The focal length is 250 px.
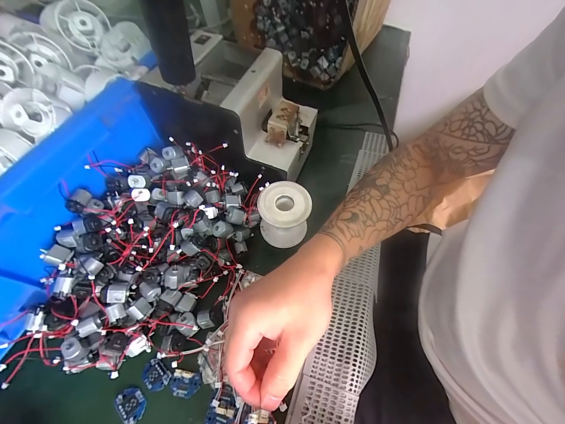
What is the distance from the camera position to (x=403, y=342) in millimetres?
356

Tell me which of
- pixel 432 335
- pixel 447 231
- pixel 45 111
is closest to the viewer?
pixel 45 111

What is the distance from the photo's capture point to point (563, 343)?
18.9 centimetres

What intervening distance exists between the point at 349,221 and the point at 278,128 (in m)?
0.146

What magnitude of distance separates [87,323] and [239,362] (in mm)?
166

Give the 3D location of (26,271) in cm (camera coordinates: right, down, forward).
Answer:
(-26.6, 6.2, 26.2)

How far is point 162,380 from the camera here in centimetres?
25.7

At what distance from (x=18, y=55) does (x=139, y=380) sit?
35.3cm

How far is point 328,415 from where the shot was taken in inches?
9.67

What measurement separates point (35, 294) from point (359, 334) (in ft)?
1.142

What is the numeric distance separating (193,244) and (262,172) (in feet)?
0.397

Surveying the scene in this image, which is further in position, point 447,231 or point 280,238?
point 447,231

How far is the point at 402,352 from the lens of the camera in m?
0.354

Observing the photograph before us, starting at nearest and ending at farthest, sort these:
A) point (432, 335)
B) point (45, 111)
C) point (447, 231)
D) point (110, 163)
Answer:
point (45, 111) < point (110, 163) < point (432, 335) < point (447, 231)

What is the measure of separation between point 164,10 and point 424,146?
302mm

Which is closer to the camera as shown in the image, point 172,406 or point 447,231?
point 172,406

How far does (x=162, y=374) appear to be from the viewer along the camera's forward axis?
25.9cm

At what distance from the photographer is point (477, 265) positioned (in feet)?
0.879

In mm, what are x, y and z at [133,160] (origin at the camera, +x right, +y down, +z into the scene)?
(-196, -68, 331)

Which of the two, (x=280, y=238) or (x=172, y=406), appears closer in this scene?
(x=172, y=406)

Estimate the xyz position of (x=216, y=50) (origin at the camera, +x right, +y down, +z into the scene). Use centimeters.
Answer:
(-8.3, -20.5, 32.0)

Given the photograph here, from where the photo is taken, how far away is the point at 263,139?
33.1 centimetres

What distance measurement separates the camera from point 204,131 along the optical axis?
31.9 centimetres
